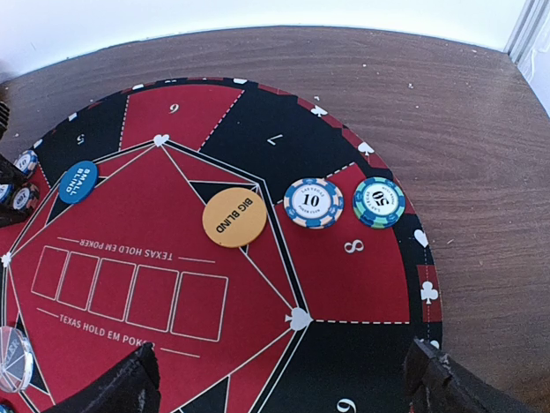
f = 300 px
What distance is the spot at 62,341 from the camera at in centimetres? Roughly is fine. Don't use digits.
eighteen centimetres

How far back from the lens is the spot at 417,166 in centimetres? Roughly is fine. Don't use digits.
twenty-four centimetres

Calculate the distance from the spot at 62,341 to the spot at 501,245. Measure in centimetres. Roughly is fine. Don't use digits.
thirty-seven centimetres

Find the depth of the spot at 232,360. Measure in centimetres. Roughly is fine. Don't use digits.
eighteen centimetres

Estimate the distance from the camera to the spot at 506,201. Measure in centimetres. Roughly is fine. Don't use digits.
twenty-two centimetres

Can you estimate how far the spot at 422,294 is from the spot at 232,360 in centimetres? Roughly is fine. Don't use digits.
fourteen centimetres

